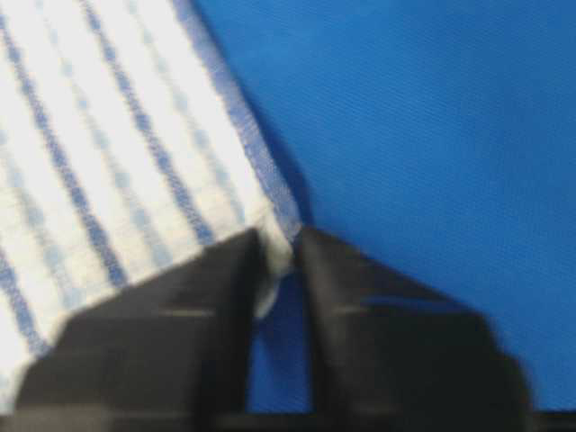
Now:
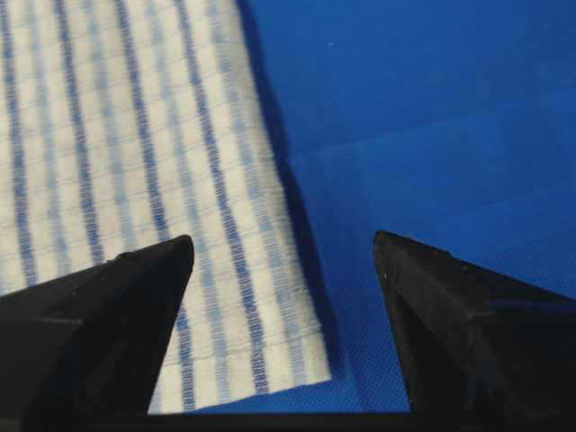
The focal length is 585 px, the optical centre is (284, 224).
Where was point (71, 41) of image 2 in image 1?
out of view
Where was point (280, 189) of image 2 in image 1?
out of view
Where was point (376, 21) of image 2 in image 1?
out of view
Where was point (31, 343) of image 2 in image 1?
on the gripper
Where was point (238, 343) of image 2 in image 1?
out of view
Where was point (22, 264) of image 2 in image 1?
out of view
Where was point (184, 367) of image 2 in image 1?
out of view
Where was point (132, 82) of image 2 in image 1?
out of view
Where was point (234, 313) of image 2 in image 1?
out of view
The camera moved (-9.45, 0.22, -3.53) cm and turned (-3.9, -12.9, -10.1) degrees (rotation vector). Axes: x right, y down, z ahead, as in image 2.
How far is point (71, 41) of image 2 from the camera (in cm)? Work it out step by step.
Match in image 1: out of view, so can't triangulate
Depth by eye ≈ 24.2 cm
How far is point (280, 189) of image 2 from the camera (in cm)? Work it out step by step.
Match in image 1: out of view, so can't triangulate
Depth by eye ≈ 21.7 cm
